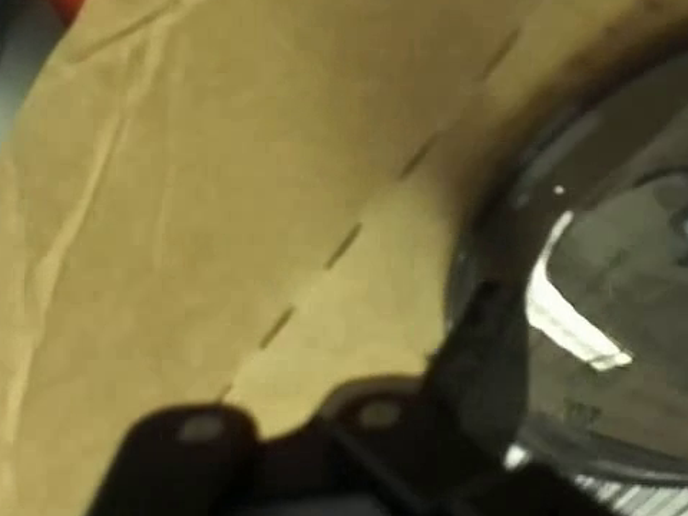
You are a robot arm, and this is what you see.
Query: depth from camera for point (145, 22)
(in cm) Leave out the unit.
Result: 16.8
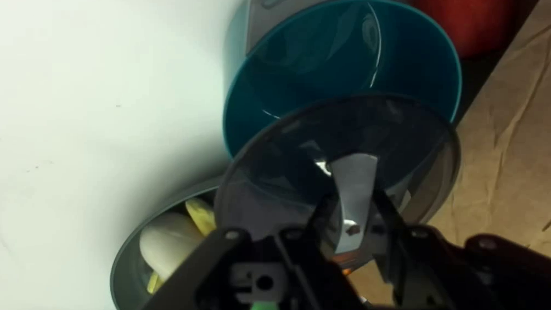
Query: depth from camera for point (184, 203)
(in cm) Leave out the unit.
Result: 29.4
